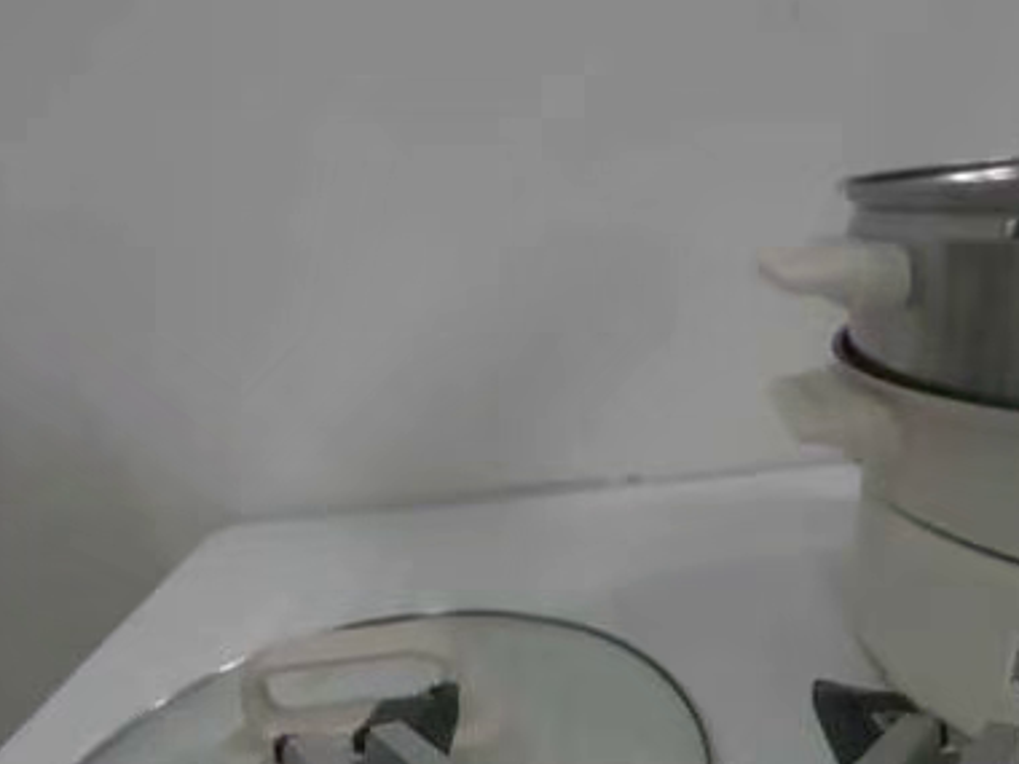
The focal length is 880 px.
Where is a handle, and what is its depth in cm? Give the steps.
Position in the image: (848, 272)
Opposite edges: (762, 276), (910, 276)
Apparent size = 910 - 762 = 148 px
Actual size ≈ 5.7 cm
Depth = focal length × actual size / apparent size = 880 × 5.7 / 148 = 33.9 cm
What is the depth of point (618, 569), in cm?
54.9
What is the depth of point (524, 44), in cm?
58.7
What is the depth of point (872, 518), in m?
0.39
